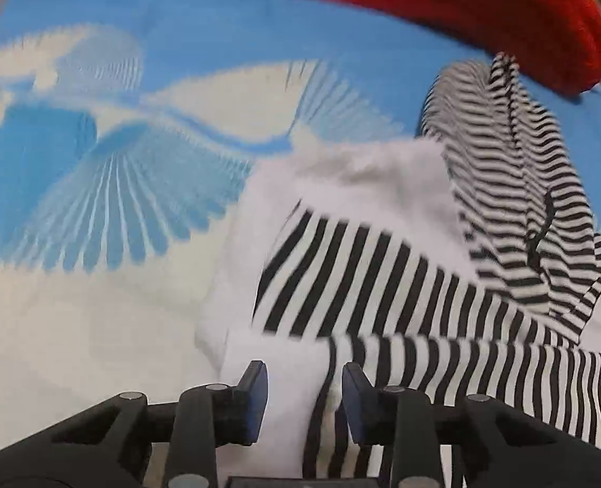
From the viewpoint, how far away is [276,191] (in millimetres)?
291

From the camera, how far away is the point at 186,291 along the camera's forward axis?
23.9 centimetres

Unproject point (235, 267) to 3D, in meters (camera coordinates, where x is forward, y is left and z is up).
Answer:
(0.254, 0.043, -0.015)

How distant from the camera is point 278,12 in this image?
473 mm

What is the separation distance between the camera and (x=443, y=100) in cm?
37.8

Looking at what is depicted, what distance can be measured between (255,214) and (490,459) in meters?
0.237

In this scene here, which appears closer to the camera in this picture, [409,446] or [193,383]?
[409,446]

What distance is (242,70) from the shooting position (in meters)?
0.365

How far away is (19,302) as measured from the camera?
20.9 centimetres

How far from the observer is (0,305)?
0.205 metres

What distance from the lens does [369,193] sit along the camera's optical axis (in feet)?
0.984

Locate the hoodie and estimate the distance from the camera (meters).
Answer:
(422,293), 0.262 meters

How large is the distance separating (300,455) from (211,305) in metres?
0.105

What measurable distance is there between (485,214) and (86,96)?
38.2 cm

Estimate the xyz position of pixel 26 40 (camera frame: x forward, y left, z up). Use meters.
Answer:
(0.371, 0.358, 0.277)

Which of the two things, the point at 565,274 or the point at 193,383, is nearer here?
the point at 193,383

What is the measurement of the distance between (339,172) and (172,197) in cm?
13.0

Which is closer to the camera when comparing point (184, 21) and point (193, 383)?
point (193, 383)
